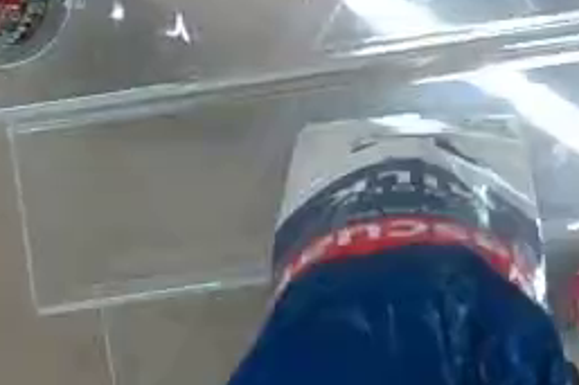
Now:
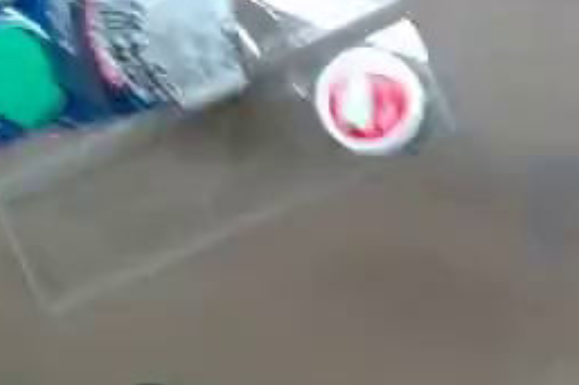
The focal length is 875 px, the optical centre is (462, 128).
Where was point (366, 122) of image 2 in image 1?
out of view
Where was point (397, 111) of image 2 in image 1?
out of view
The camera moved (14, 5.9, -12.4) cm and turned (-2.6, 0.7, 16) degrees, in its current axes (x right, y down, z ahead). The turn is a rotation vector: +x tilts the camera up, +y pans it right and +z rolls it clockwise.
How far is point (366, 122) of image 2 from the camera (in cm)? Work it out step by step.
Match in image 1: out of view, so can't triangulate
Depth ≈ 46.7 cm
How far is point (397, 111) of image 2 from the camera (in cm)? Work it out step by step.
Match in image 1: out of view, so can't triangulate
Depth ≈ 46.8 cm
